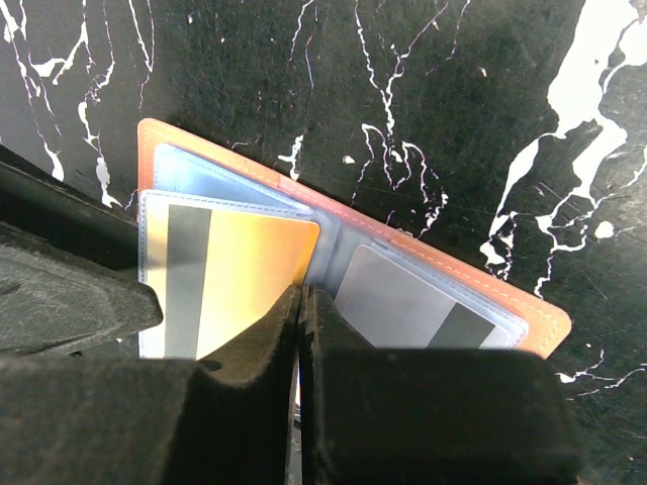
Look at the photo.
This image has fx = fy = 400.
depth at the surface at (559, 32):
8.8 cm
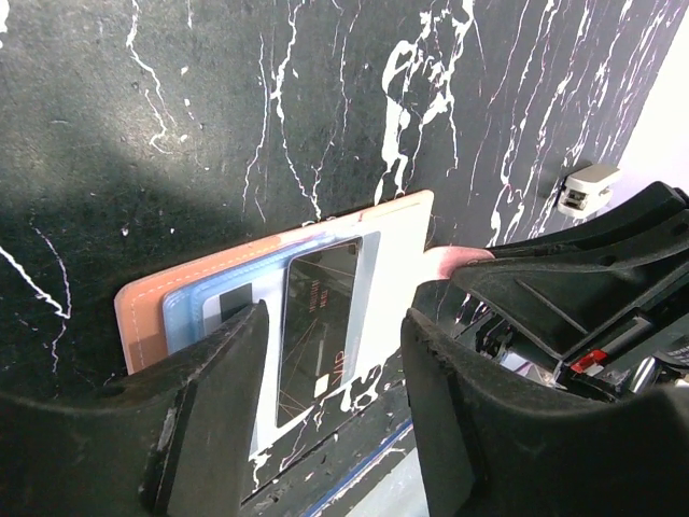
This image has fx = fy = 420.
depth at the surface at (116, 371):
12.7 cm
